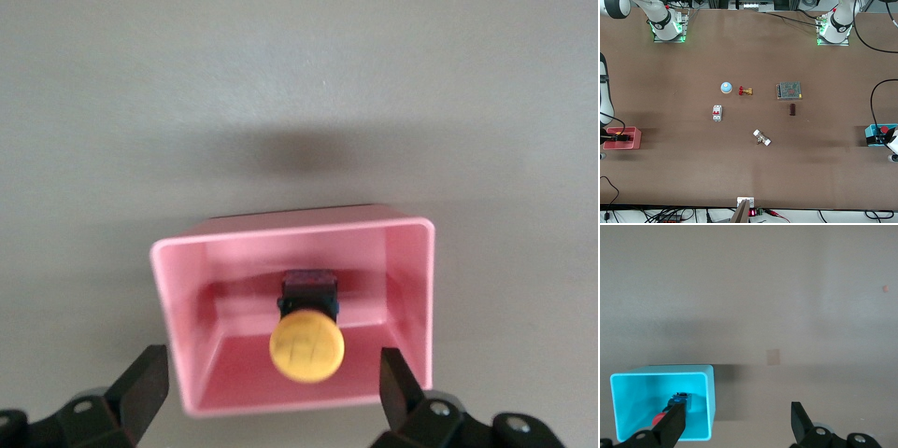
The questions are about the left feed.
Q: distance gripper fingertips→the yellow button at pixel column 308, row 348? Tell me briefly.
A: It measures 1.1 inches.
